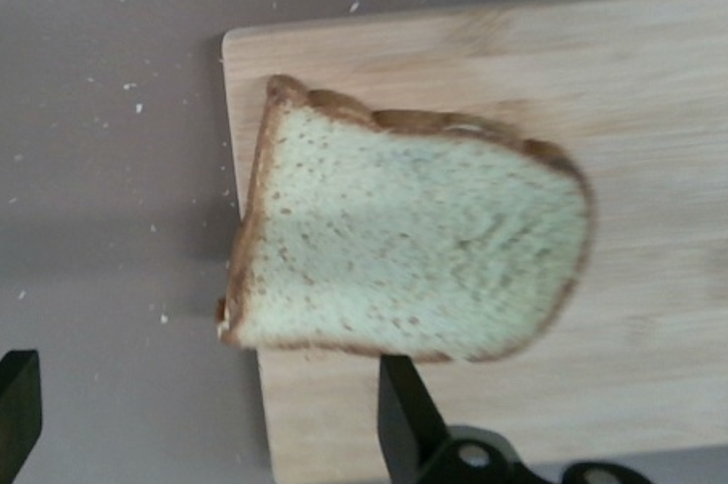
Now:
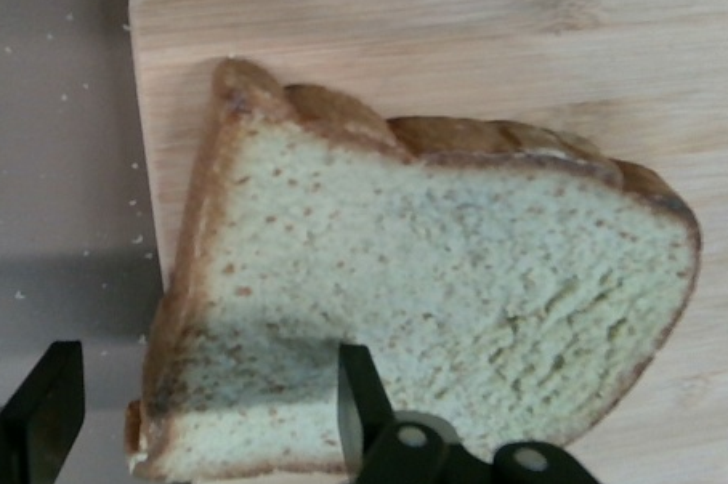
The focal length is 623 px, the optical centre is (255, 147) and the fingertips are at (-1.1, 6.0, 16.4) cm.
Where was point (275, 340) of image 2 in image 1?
[306, 246]
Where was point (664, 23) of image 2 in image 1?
[551, 50]
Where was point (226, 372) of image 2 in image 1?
[277, 267]
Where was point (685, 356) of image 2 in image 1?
[626, 298]
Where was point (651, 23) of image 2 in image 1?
[542, 50]
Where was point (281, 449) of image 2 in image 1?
[314, 329]
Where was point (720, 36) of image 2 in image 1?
[593, 57]
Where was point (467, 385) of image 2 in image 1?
[439, 291]
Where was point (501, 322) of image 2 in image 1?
[455, 244]
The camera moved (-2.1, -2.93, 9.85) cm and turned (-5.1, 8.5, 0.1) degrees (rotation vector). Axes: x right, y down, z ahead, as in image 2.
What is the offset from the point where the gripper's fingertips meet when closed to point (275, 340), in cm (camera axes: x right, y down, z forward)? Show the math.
Match in image 1: (306, 246)
Lens distortion: small
With the camera's turn undone = (306, 246) rotated by (5.1, -8.5, -0.1) degrees = (213, 190)
Disparity in y = 190 - 340 = -150 px
Pixels from centre = 190 - 147 = 43 px
Depth = (focal length · move down - pixels from centre · move ahead) / disparity = (623 · (-2.93) - 43 · 9.85) / (-150) = (-1825.39 - 423.55) / (-150) = -2248.94 / (-150) = 15.0 cm
Right of the camera = (x - centre x) · depth / focal length = (275 - 255) · 15.0 / 623 = 0.5 cm
Down from the camera = (y - centre y) · depth / focal length = (340 - 147) · 15.0 / 623 = 4.6 cm
From the fingertips = (right, down, depth) - fingertips = (0.5, 4.6, 15.0) - (-1.1, 6.0, 16.4) = (1.6, -1.4, -1.4) cm
Between the fingers? maybe
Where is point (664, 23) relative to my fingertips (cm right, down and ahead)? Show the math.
Match in image 1: (551, 50)
Lens distortion: small
With the camera's turn undone = (551, 50) rotated by (5.1, -8.5, -0.1) degrees = (448, -1)
Disparity in x = 448 - 664 = -216 px
Pixels from centre = 448 - 255 = 193 px
Depth = (focal length · move right - pixels from centre · move ahead) / disparity = (623 · (-2.1) - 193 · 9.85) / (-216) = (-1308.3 - 1901.05) / (-216) = -3209.35 / (-216) = 14.9 cm
Right of the camera = (x - centre x) · depth / focal length = (664 - 255) · 14.9 / 623 = 9.8 cm
Down from the camera = (y - centre y) · depth / focal length = (23 - 147) · 14.9 / 623 = -3.0 cm
From the fingertips = (right, down, depth) - fingertips = (9.8, -3.0, 14.9) - (-1.1, 6.0, 16.4) = (10.9, -9.0, -1.5) cm
Between the fingers? no
